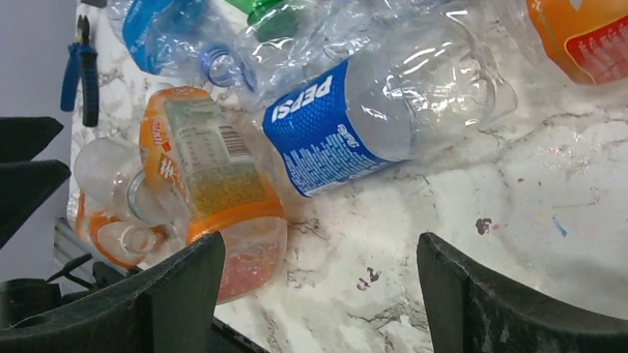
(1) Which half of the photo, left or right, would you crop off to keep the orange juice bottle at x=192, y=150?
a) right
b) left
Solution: a)
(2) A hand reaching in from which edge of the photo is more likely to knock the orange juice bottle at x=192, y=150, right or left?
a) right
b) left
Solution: b)
